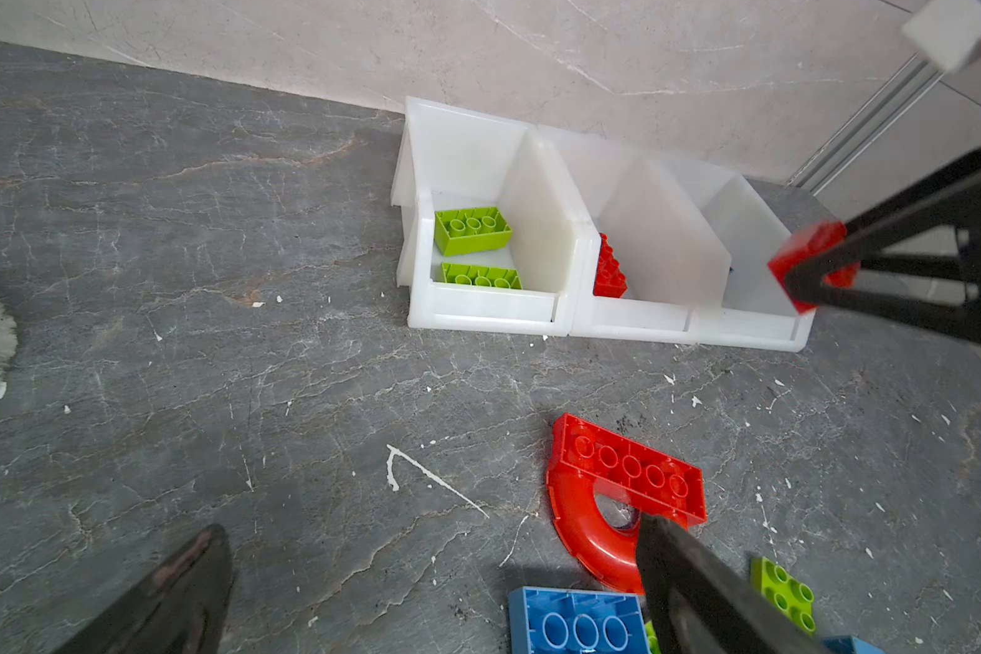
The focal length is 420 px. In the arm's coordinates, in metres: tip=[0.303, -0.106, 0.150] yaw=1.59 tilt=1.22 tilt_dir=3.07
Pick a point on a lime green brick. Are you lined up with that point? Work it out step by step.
Lime green brick: at (779, 587)
Going straight down, the gripper lands at: (364, 643)
Offset right in the picture ≈ 0.248 m
Offset up in the picture ≈ 0.028 m
Picture right, in the arm's axes = (cos(yaw), sin(yaw)) = (cos(1.59), sin(1.59)) = (-0.019, 1.000)
Picture up, in the arm's axes = (-sin(yaw), cos(yaw)) = (-1.000, -0.019)
Move = offset right × picture right + offset up × picture up = 0.248 × (-0.019, 1.000) + 0.028 × (-1.000, -0.019) = (-0.033, 0.247) m
Target = tip + move = (0.303, -0.106) + (-0.033, 0.247) = (0.270, 0.141) m
Distance to move = √((-0.033)² + 0.247²) = 0.249 m
Lined up (within 0.02 m)? 0.249 ≥ 0.02, so no
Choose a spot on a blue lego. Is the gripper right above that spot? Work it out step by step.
Blue lego: at (575, 631)
Going straight down, the gripper lands at: (364, 643)
Offset right in the picture ≈ 0.102 m
Offset up in the picture ≈ 0.004 m
Picture right, in the arm's axes = (cos(yaw), sin(yaw)) = (cos(1.59), sin(1.59)) = (-0.019, 1.000)
Picture up, in the arm's axes = (-sin(yaw), cos(yaw)) = (-1.000, -0.019)
Move = offset right × picture right + offset up × picture up = 0.102 × (-0.019, 1.000) + 0.004 × (-1.000, -0.019) = (-0.006, 0.102) m
Target = tip + move = (0.303, -0.106) + (-0.006, 0.102) = (0.297, -0.004) m
Distance to move = √((-0.006)² + 0.102²) = 0.102 m
Lined up (within 0.02 m)? 0.102 ≥ 0.02, so no
